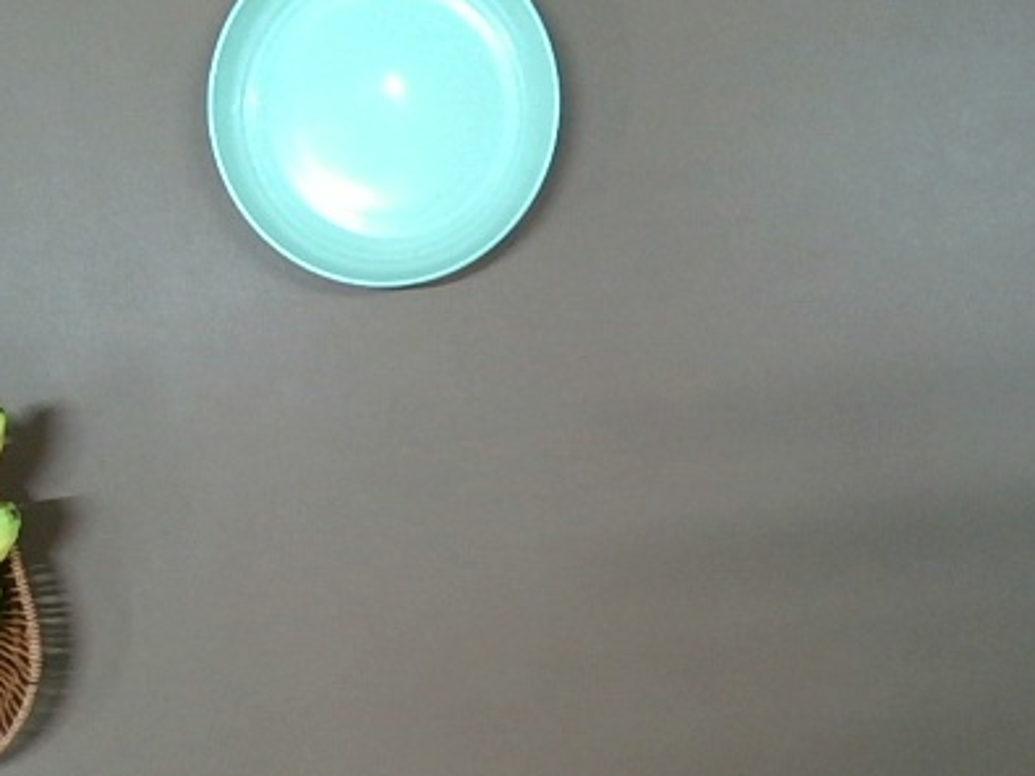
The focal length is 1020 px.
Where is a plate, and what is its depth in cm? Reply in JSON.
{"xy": [380, 69], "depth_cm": 58.2}
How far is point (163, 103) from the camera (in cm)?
59.5
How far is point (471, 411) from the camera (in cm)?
61.6
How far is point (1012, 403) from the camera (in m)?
0.603
